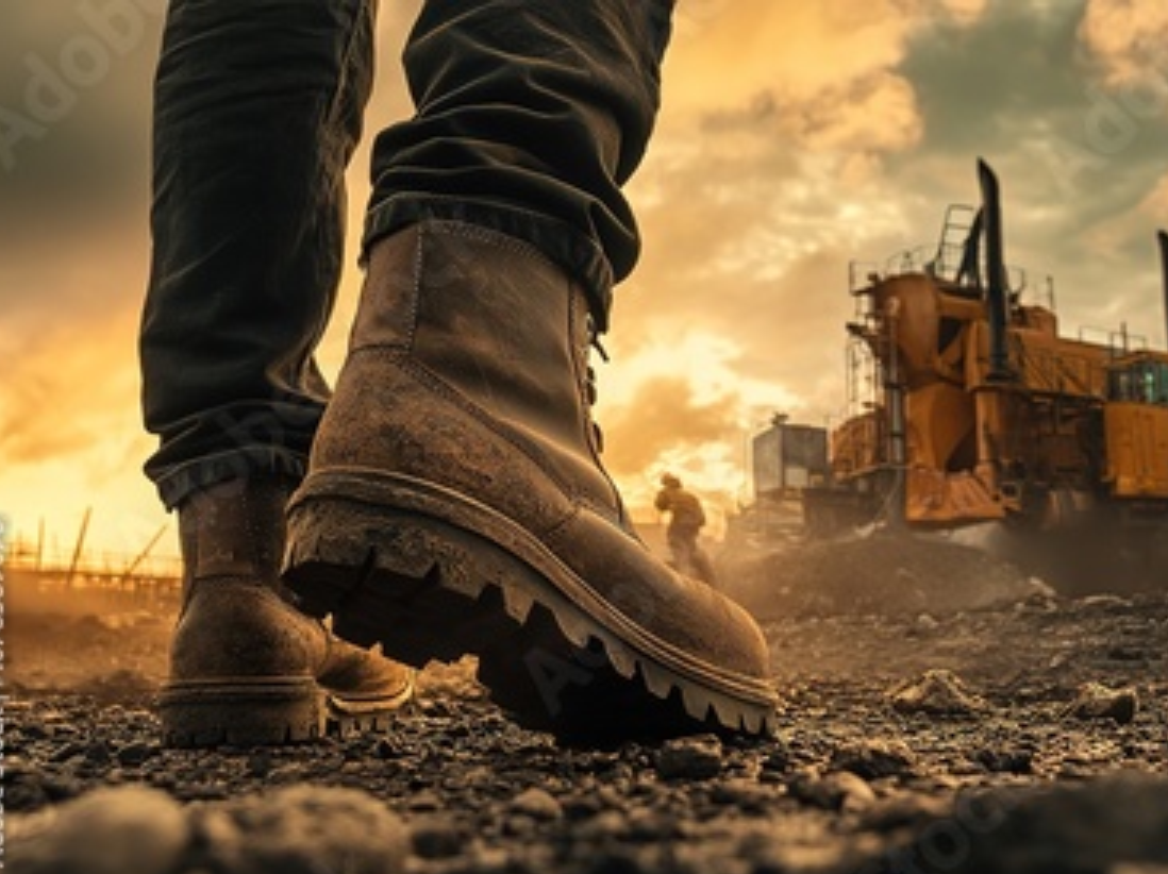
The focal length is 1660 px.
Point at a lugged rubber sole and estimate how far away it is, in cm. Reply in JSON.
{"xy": [496, 610], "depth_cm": 86.5}
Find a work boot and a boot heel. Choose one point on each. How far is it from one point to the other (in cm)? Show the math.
Work boot: at (502, 505), depth: about 88.0 cm
Boot heel: at (240, 712), depth: about 94.4 cm
Offset in the image plane: about 19.8 cm
Depth offset = 94.4 - 88.0 = 6.4 cm
Straight-line distance = sqrt(offset in the image plane^2 + depth offset^2) = sqrt(19.8^2 + 6.4^2) = 20.8 cm
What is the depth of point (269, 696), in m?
0.947
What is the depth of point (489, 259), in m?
0.908
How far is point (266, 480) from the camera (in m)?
0.973
